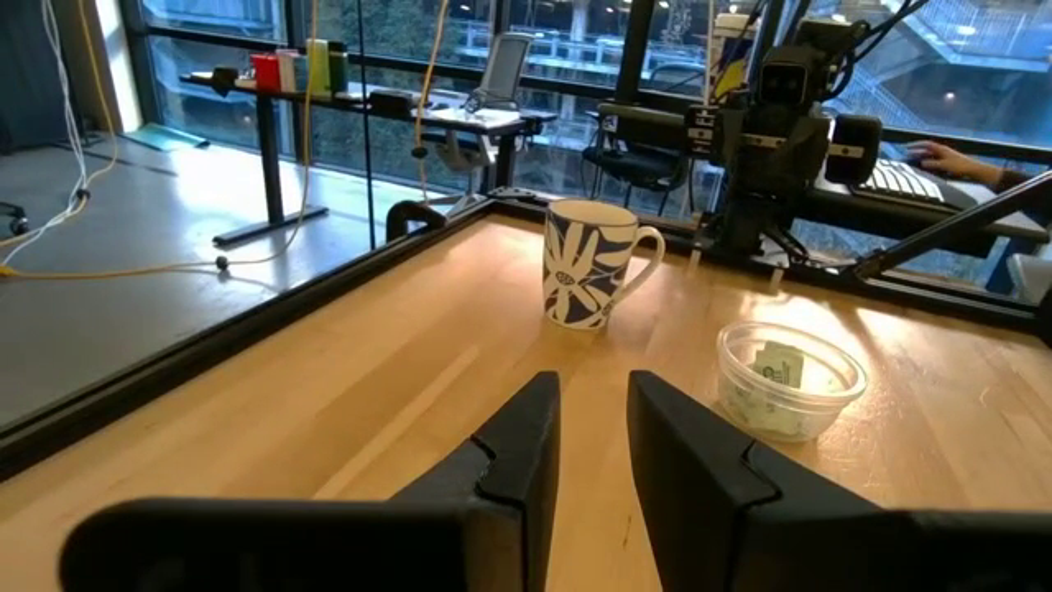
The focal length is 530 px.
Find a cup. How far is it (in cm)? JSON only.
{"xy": [594, 231], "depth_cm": 46.4}
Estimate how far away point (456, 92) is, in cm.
319.9
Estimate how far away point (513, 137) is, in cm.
224.9
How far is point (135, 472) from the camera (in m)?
0.302
